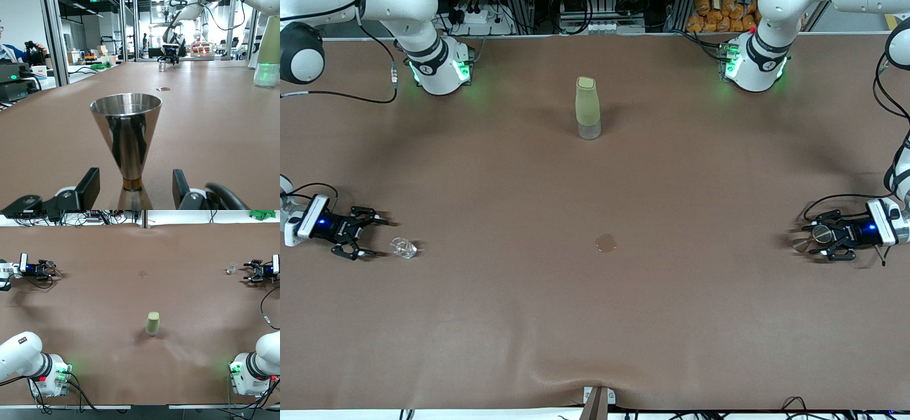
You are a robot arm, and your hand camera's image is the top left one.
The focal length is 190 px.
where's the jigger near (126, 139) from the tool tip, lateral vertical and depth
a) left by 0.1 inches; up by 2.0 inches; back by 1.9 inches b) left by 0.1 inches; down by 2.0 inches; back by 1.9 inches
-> a
